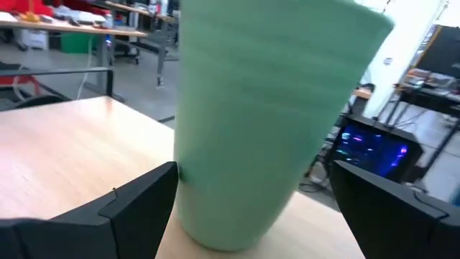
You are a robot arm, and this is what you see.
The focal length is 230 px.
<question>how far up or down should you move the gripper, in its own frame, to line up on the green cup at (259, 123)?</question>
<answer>up 30 millimetres</answer>
